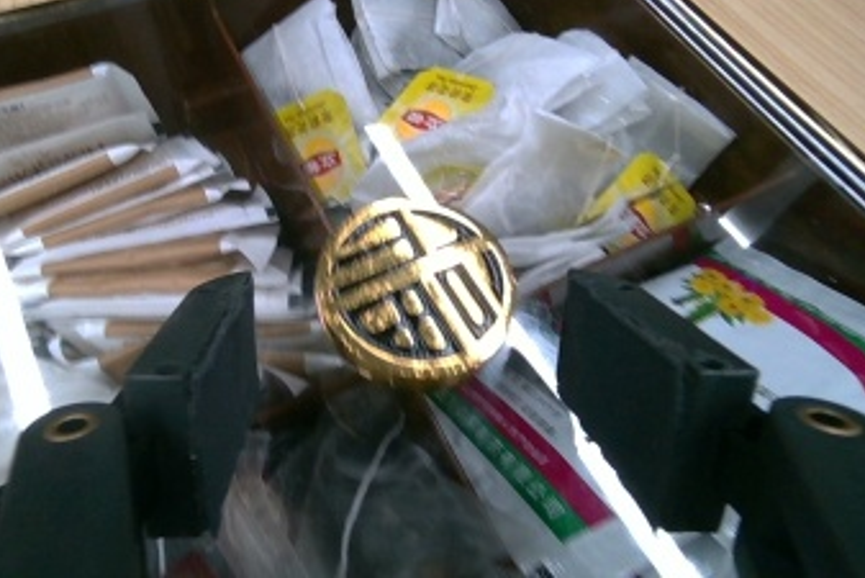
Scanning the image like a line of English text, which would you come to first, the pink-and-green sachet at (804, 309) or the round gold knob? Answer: the round gold knob
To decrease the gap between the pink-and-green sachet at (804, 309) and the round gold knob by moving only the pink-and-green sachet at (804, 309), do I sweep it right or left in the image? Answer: left
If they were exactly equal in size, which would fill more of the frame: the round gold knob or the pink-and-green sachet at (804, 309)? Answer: the round gold knob
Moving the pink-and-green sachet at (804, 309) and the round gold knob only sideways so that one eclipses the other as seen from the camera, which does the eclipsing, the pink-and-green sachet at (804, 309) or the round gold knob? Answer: the round gold knob
